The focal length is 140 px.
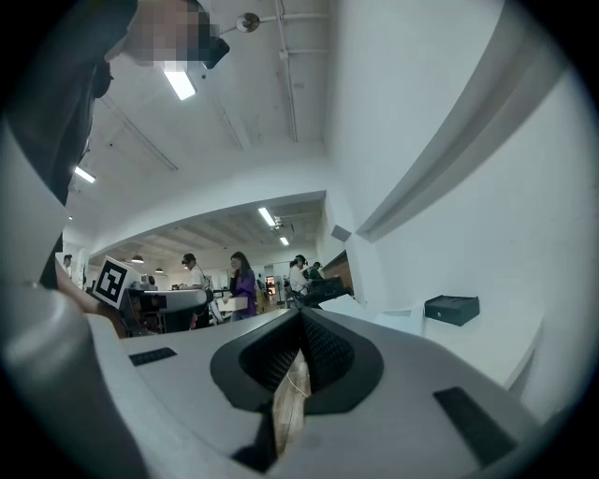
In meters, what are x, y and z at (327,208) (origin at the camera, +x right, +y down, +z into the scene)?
(0.360, -0.446, 1.892)

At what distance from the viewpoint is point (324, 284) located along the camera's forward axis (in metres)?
1.338

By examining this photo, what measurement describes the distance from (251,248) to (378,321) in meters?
5.283

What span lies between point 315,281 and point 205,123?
270.9 centimetres

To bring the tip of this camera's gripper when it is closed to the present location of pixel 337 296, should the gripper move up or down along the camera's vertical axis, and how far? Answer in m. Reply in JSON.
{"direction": "down", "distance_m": 0.495}

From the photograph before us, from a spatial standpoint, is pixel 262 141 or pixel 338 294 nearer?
pixel 338 294

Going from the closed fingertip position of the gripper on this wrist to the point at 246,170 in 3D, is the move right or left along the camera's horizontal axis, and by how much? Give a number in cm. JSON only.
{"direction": "left", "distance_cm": 80.7}

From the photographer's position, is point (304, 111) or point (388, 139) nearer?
point (388, 139)

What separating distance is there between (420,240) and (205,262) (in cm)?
669.6

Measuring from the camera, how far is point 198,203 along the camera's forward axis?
1869 millimetres

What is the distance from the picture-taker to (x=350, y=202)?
1.447 meters

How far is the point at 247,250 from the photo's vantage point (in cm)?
537.8

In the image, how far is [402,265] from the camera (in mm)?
928

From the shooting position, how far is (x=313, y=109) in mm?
1499

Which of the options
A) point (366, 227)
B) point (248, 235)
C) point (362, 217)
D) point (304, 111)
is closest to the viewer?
point (362, 217)

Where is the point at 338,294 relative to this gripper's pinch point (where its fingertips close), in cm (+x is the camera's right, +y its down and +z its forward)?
(38.2, 48.1, 124.0)

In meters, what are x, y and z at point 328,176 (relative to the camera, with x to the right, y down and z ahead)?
(0.369, -0.871, 1.805)

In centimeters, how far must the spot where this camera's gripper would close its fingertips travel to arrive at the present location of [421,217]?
93.8

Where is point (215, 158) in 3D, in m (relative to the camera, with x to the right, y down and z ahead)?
(-1.482, -1.438, 2.064)

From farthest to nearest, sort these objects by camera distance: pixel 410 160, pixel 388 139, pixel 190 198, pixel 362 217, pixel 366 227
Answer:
pixel 190 198
pixel 366 227
pixel 362 217
pixel 388 139
pixel 410 160

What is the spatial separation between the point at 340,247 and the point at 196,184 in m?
2.675

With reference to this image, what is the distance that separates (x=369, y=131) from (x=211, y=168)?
2.385 metres

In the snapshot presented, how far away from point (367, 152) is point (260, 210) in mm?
2937

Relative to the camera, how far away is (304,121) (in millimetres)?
1660

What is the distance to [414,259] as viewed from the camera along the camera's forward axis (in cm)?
79.7

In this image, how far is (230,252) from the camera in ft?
17.762

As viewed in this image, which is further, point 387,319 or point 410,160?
point 387,319
